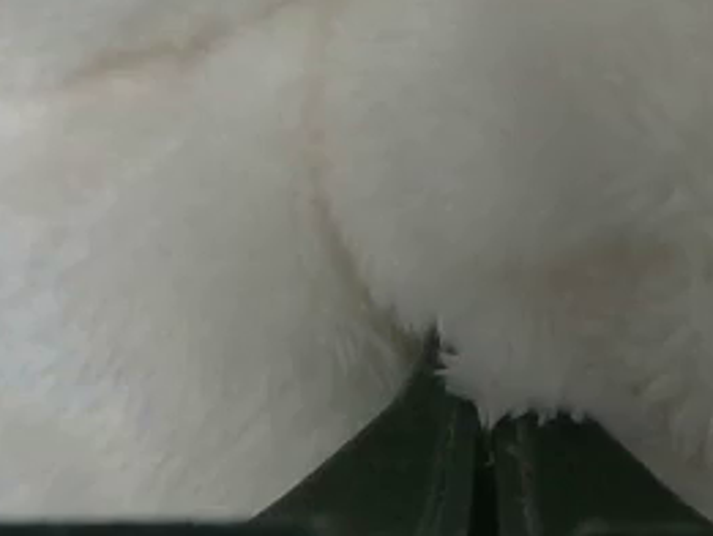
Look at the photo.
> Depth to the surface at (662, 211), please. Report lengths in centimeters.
10.4 centimeters
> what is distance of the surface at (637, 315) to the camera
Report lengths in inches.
4.2 inches
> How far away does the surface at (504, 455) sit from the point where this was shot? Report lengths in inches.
3.7 inches
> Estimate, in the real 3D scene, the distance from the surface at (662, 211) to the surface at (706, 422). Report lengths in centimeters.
2.1 centimeters
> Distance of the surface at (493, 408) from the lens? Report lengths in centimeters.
10.6 centimeters
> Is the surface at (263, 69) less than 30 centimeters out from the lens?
yes
